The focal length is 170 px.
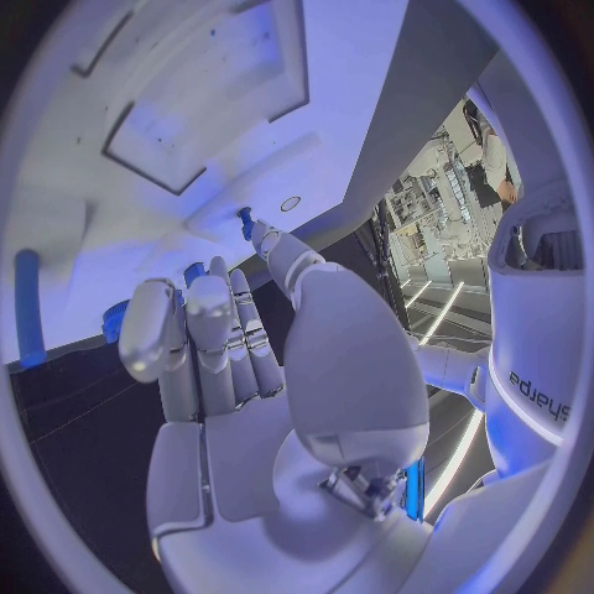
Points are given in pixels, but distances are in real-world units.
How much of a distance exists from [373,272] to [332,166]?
0.629 metres

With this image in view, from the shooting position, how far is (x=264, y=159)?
9.2 cm

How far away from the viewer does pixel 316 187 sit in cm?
16.6

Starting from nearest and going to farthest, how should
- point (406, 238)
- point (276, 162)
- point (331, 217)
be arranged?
point (276, 162), point (331, 217), point (406, 238)

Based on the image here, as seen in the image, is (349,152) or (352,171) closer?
(349,152)

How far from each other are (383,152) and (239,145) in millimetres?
174

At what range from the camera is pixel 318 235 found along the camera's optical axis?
1.305 feet

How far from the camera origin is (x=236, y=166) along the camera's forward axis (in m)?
0.086

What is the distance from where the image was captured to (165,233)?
0.323ft

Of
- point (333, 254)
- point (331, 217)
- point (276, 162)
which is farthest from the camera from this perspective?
point (333, 254)

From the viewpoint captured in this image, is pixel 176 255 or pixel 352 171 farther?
pixel 352 171

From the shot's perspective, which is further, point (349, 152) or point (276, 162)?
point (349, 152)

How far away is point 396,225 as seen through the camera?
2544 millimetres

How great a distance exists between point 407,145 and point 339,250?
1.746ft

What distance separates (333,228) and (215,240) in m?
0.328

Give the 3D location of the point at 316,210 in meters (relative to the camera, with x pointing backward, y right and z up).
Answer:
(-0.232, 0.037, 0.101)

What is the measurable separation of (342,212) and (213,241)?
0.259 meters

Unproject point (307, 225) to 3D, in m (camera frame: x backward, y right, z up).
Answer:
(-0.285, 0.029, 0.100)

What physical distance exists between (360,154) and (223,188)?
139 mm

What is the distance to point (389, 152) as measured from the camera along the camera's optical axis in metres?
0.158

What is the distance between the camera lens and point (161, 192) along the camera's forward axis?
0.069 metres

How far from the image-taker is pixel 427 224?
8.129 feet

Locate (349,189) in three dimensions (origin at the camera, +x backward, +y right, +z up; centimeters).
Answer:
(-21.9, 8.7, 12.6)
